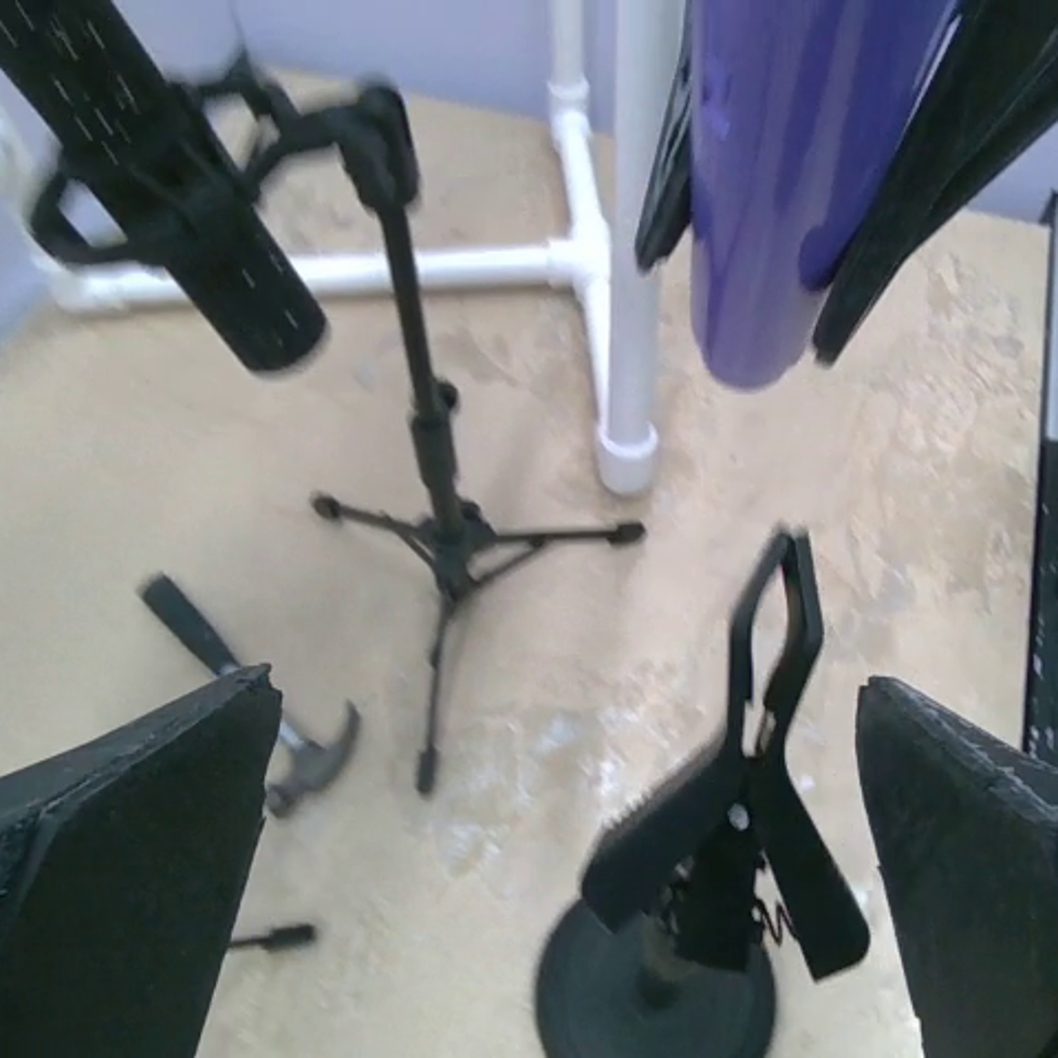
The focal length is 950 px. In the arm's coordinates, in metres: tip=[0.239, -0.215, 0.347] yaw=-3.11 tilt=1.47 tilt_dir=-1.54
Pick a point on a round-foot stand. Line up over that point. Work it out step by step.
Round-foot stand: pixel (620, 1008)
Spot straight below the gripper: (596, 1037)
Gap right in the picture ≈ 0.010 m
Gap up in the picture ≈ 0.010 m
Picture right, in the arm's axes = (cos(yaw), sin(yaw)) = (cos(-3.11), sin(-3.11)) = (-1.000, -0.032)
Picture up, in the arm's axes = (-sin(yaw), cos(yaw)) = (0.032, -1.000)
Move = gap right × picture right + gap up × picture up = 0.010 × (-1.000, -0.032) + 0.010 × (0.032, -1.000) = (-0.010, -0.010) m
Target = tip + move = (0.239, -0.215) + (-0.010, -0.010) = (0.229, -0.225) m
Length of the move = √((-0.010)² + (-0.010)²) = 0.014 m
Lined up already (within 0.02 m)? 0.014 < 0.02, so yes
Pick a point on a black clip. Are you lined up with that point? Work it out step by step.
Black clip: pixel (724, 825)
Spot straight below the gripper: (596, 1037)
Gap right in the picture ≈ 0.027 m
Gap up in the picture ≈ -0.011 m, after correcting for the viewing angle (in raw pixels, the point is above the landing spot)
Picture right, in the arm's axes = (cos(yaw), sin(yaw)) = (cos(-3.11), sin(-3.11)) = (-1.000, -0.032)
Picture up, in the arm's axes = (-sin(yaw), cos(yaw)) = (0.032, -1.000)
Move = gap right × picture right + gap up × picture up = 0.027 × (-1.000, -0.032) + (-0.011) × (0.032, -1.000) = (-0.027, 0.010) m
Target = tip + move = (0.239, -0.215) + (-0.027, 0.010) = (0.212, -0.205) m
Length of the move = √((-0.027)² + 0.010²) = 0.029 m
Lined up (within 0.02 m)? 0.029 ≥ 0.02, so no
